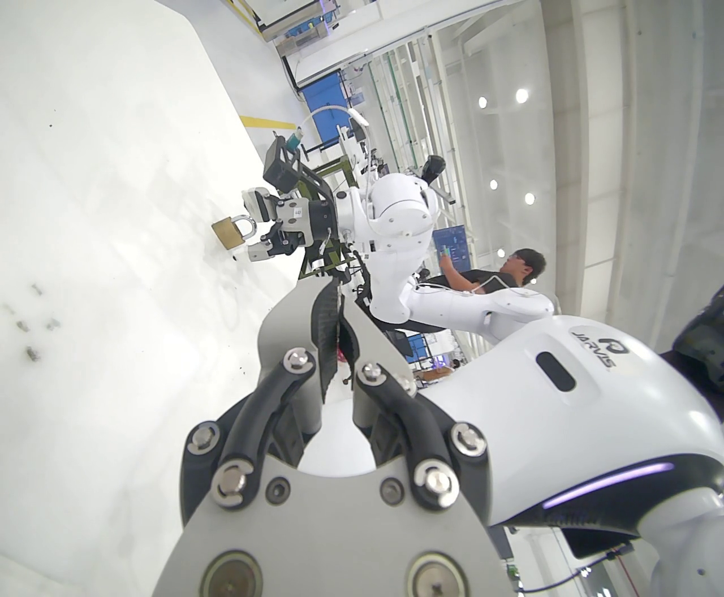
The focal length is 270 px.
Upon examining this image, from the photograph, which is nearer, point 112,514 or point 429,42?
point 112,514

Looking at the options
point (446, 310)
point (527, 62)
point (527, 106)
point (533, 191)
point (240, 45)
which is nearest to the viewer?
point (446, 310)

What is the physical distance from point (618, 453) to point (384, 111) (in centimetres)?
627.6

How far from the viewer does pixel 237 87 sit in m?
2.57

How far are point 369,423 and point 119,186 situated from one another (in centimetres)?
34.1

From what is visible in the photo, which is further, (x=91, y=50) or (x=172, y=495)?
(x=91, y=50)

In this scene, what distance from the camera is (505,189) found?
15.178ft

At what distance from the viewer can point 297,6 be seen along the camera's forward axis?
3.79 m

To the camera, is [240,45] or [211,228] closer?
[211,228]

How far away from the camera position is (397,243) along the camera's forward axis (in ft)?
1.29

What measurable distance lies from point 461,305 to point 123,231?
0.57 metres

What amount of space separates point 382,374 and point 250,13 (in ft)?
19.02

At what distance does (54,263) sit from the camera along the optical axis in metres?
0.19

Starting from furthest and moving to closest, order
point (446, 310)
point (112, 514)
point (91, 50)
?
point (446, 310), point (91, 50), point (112, 514)

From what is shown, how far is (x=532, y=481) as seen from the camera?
0.31 metres

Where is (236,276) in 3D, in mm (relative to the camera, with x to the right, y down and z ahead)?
(-169, -40, 433)

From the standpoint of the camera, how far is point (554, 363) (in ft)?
1.17

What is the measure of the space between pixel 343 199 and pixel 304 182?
67mm

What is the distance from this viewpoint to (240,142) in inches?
23.63

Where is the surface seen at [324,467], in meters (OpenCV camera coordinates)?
(-0.026, 0.250, 0.402)

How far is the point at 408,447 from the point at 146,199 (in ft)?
1.21

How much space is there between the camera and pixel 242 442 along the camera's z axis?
66 millimetres

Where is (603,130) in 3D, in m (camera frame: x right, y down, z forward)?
(2.864, -1.876, 2.708)
